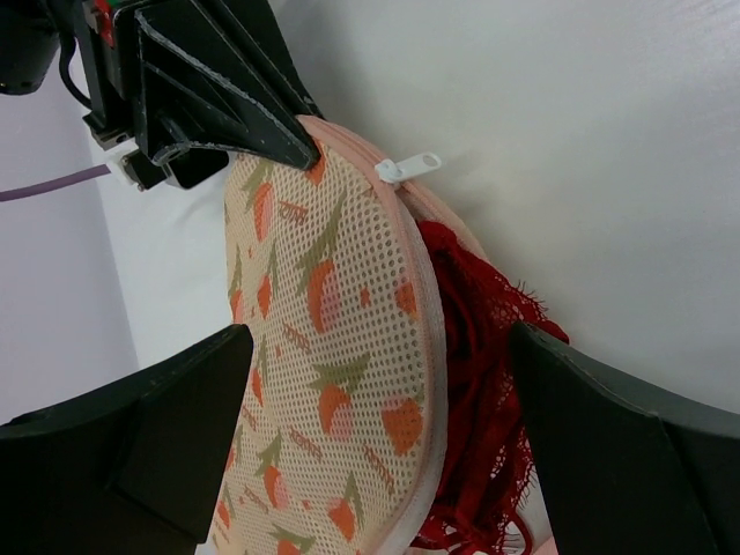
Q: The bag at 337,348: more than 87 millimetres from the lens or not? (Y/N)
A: Y.
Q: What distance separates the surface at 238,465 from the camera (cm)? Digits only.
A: 25.6
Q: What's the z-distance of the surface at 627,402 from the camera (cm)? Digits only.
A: 8.3
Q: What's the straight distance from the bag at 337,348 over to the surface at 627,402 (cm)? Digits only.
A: 10.5
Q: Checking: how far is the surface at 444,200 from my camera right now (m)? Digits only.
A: 0.190
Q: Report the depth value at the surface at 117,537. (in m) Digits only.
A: 0.078
